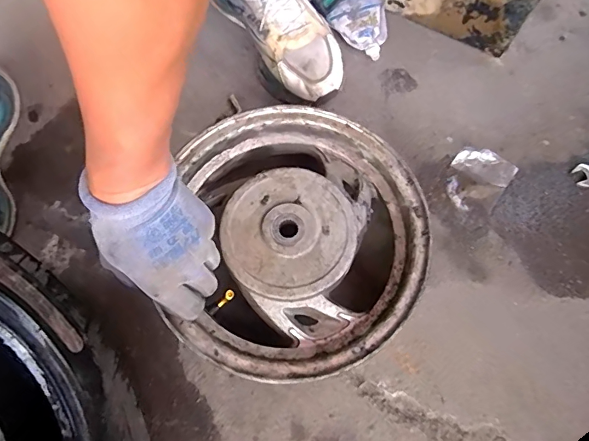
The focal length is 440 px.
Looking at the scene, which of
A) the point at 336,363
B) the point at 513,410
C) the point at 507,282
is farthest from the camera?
the point at 507,282

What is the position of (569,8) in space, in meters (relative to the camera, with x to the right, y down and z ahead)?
(0.369, -0.285, 0.579)

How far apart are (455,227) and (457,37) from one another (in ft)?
0.859

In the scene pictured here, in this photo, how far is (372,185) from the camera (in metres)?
0.456

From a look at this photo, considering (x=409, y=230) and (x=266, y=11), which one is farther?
(x=266, y=11)

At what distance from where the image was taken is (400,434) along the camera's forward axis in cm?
42.2

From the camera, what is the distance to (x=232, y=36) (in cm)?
58.0

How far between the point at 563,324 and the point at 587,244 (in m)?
0.096

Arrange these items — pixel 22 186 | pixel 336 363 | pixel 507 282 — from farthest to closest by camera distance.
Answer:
1. pixel 22 186
2. pixel 507 282
3. pixel 336 363

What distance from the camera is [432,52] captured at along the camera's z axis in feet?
1.869

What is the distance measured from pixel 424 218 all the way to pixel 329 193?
9.4 centimetres

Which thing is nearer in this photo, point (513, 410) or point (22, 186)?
point (513, 410)

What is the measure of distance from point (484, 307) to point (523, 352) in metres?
0.056

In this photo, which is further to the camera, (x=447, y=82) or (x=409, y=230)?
(x=447, y=82)

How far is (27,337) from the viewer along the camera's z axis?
36.9 centimetres

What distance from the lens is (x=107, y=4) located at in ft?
0.691

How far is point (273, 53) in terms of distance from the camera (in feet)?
1.702

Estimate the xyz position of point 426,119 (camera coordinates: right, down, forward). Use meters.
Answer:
(0.164, -0.126, 0.541)

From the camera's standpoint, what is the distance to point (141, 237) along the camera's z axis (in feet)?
1.121

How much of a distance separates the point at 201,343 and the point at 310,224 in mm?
146

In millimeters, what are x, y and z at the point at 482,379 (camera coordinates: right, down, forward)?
(189, 160, 434)

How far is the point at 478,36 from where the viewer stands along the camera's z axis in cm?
54.8

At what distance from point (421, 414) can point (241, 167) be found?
311 millimetres
